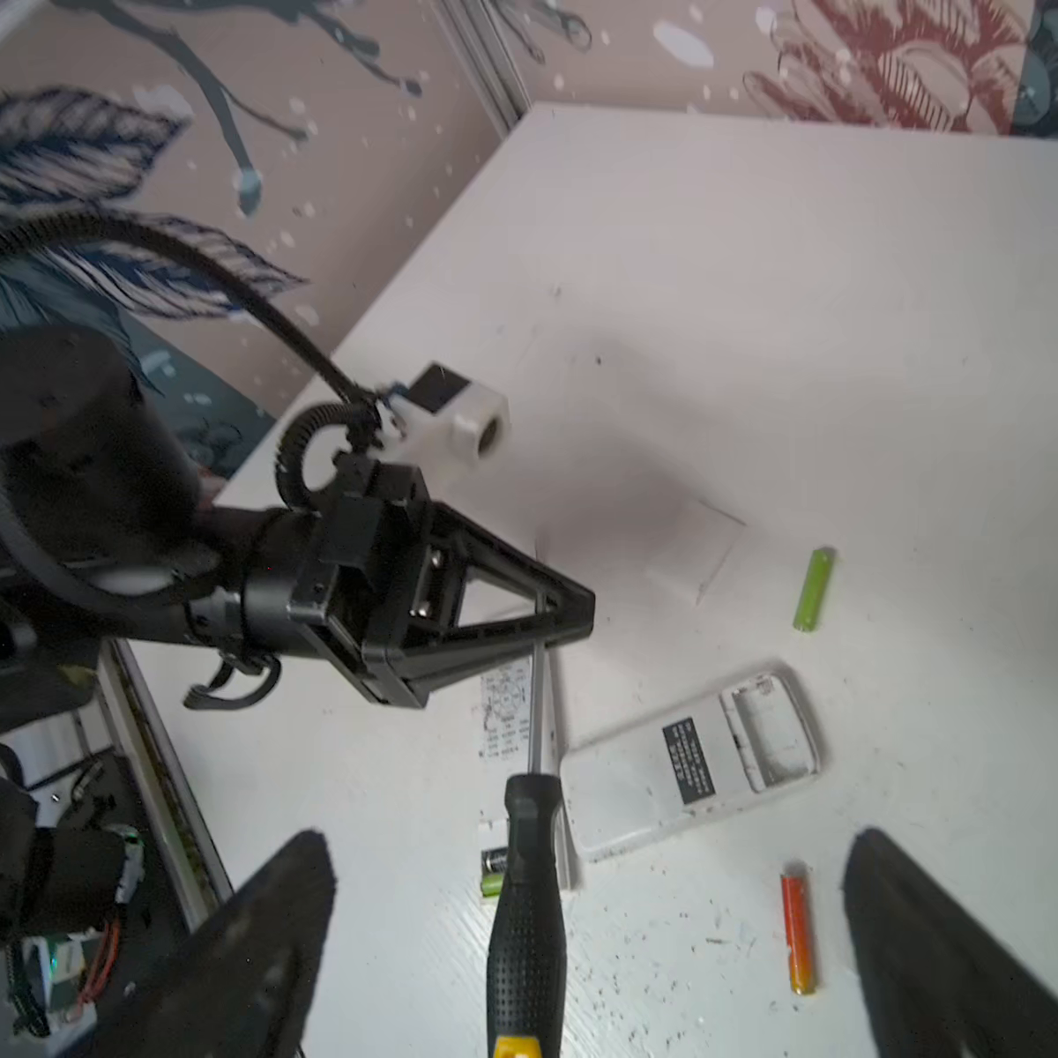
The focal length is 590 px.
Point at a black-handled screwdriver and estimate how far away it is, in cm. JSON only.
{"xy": [527, 915], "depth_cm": 18.7}
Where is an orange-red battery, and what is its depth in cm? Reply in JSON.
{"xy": [798, 931], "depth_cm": 26.4}
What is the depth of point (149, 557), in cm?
21.1
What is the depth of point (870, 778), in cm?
28.4
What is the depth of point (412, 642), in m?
0.220
